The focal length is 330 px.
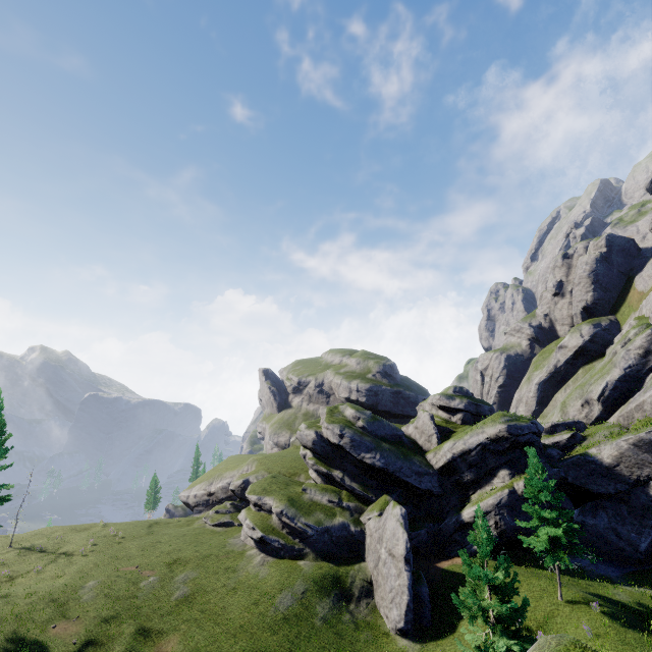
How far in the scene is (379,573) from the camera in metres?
30.0

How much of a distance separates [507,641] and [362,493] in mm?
23991

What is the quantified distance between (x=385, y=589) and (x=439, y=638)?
5.19 m

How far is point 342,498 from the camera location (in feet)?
124

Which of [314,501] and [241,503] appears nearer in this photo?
[314,501]

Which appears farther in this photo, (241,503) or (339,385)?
(339,385)

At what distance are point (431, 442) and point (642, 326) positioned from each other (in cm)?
3583

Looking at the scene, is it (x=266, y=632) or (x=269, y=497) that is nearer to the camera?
(x=266, y=632)

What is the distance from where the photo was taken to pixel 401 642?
2505cm

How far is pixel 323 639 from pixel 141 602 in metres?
15.4

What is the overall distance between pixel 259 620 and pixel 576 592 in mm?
24524

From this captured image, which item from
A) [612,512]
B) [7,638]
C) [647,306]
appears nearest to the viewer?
[7,638]

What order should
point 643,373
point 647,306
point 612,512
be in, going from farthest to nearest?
point 647,306, point 643,373, point 612,512

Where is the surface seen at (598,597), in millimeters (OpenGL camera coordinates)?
(20533, -20456, -24562)

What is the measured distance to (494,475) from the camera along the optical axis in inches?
1315

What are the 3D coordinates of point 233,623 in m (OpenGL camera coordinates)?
(-7.28, -23.52, -25.73)

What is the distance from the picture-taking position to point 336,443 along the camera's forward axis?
39219 millimetres

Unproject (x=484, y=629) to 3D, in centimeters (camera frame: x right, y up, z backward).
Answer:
(1156, -2212, -2380)

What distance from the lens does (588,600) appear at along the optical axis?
2378cm

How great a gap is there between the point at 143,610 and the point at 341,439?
23.0 meters

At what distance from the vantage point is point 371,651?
80.6ft

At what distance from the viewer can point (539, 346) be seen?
72.8 metres

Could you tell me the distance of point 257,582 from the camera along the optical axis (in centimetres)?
2984
